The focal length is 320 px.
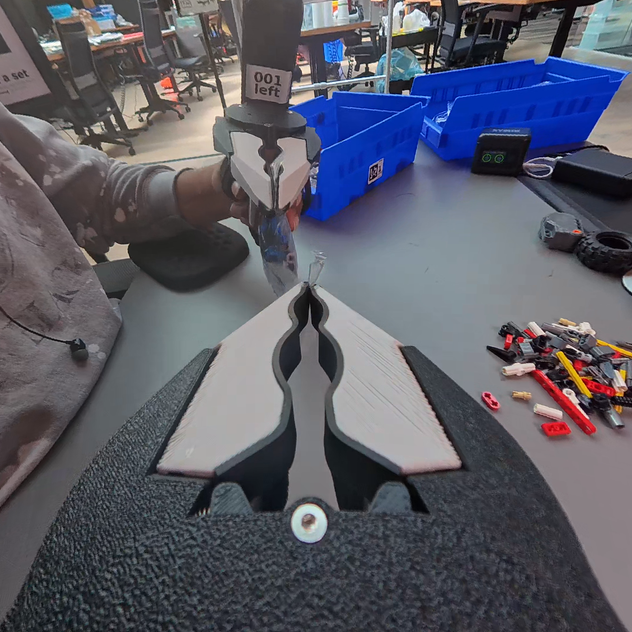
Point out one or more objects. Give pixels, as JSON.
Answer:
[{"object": "clear parts bag", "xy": [276, 252]}]

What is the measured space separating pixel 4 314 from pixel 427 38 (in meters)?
2.928

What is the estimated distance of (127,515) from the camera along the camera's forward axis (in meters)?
0.055

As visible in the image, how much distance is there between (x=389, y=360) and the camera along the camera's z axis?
0.092 meters

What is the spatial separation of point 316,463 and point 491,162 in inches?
21.43

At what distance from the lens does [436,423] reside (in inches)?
2.88

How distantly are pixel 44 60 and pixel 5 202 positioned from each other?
0.507 meters

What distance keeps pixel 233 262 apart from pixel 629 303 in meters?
0.426

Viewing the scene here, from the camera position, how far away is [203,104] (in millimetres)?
4519

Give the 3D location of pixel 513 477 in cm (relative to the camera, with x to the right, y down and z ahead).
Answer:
(3.9, 3.2, 6.2)

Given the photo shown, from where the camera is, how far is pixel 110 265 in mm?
558

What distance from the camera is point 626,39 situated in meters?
4.059

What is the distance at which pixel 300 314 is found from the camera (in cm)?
12.2

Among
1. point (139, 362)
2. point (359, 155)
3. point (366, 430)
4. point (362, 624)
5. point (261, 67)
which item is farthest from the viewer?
point (359, 155)

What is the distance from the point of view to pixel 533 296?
0.328 metres

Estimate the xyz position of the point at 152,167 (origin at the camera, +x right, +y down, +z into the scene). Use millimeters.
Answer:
(-206, -186, 400)

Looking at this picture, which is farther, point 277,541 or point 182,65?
point 182,65

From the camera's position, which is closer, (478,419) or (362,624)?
(362,624)
